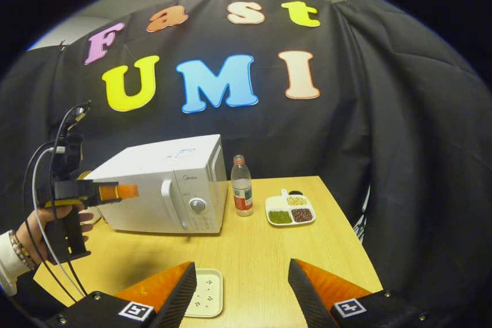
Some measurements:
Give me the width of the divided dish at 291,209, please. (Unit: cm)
About 16.3 cm.
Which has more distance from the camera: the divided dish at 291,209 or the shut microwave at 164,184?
The divided dish.
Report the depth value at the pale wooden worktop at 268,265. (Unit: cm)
About 41.8 cm.
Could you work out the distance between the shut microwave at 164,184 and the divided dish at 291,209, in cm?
About 39.3 cm.
